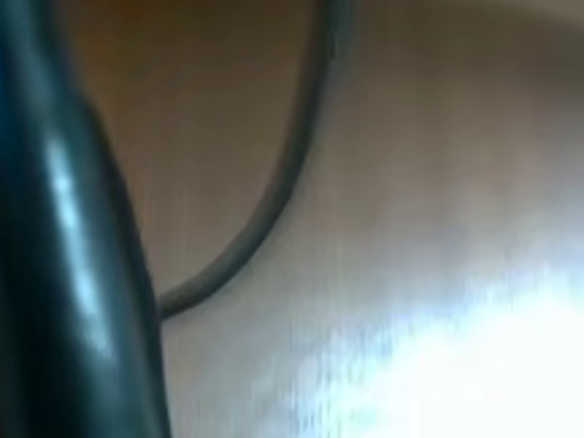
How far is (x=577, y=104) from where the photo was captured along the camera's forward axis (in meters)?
0.414

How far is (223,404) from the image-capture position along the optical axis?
29.1 centimetres

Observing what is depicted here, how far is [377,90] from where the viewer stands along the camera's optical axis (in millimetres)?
376

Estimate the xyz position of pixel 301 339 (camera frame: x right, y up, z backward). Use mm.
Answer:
(3, -43, -313)

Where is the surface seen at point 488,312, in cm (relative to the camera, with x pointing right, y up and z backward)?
(7.4, -3.6, -34.7)

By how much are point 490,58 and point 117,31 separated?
0.552ft

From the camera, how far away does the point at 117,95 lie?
0.332m

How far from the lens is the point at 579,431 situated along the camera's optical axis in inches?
13.34

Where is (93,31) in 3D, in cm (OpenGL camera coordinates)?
(-7.8, 7.3, -34.0)

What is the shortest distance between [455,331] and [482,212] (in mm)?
56

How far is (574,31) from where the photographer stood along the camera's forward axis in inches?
17.10

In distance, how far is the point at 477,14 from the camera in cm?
41.6

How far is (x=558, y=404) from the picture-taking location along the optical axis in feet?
1.118

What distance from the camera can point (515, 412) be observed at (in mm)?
332

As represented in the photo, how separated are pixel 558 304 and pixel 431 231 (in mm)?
59

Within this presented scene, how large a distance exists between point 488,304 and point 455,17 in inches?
5.43
